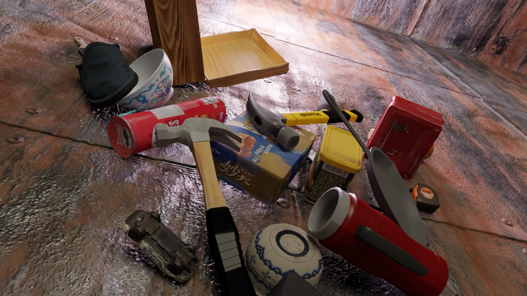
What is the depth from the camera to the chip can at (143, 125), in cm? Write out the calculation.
Edge pixels: (108, 138), (226, 113)
Real size across the line of sight ~ 22.8 cm
Size in the image = sqrt((226 - 108)**2 + (138 - 113)**2) = 121 px
Focal length ~ 380 px
Depth = focal length * real size / size in the image = 380 * 22.8 / 121 = 71.6 cm
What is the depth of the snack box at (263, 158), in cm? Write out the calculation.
Edge pixels: (210, 141), (288, 184)
Real size across the line of sight ~ 17.1 cm
Size in the image = sqrt((288 - 210)**2 + (184 - 141)**2) = 89 px
Depth = focal length * real size / size in the image = 380 * 17.1 / 89 = 73.0 cm
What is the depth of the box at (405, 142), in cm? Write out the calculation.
Edge pixels: (439, 113), (399, 172)
Real size across the line of sight ~ 16.6 cm
Size in the image = sqrt((439 - 399)**2 + (172 - 113)**2) = 71 px
Depth = focal length * real size / size in the image = 380 * 16.6 / 71 = 88.8 cm
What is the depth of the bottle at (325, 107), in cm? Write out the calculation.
Edge pixels: (322, 94), (322, 131)
Real size across the line of sight ~ 9.9 cm
Size in the image = 131 - 94 = 37 px
Depth = focal length * real size / size in the image = 380 * 9.9 / 37 = 101.7 cm
